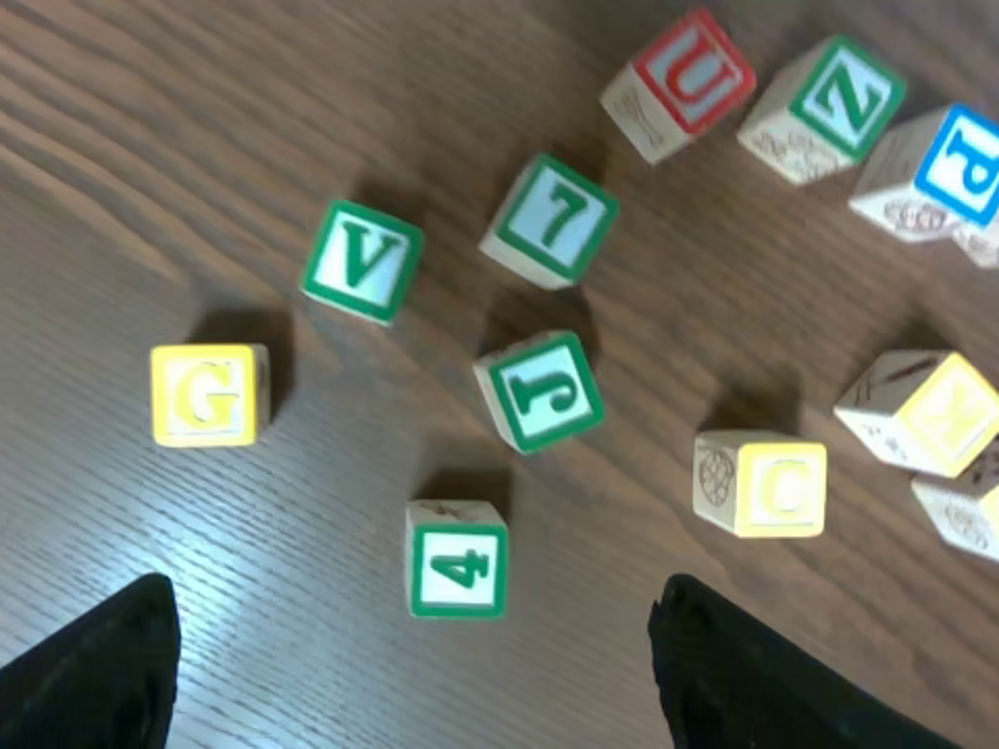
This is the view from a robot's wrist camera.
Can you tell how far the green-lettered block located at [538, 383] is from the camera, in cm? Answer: 20.9
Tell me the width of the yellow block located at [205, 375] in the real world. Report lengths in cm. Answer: 3.1
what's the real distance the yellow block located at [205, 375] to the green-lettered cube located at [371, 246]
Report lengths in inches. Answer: 2.5
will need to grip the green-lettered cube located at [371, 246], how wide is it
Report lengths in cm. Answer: 3.0
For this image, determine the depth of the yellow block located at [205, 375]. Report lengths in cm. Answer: 20.2
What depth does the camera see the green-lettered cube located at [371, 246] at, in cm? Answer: 20.4
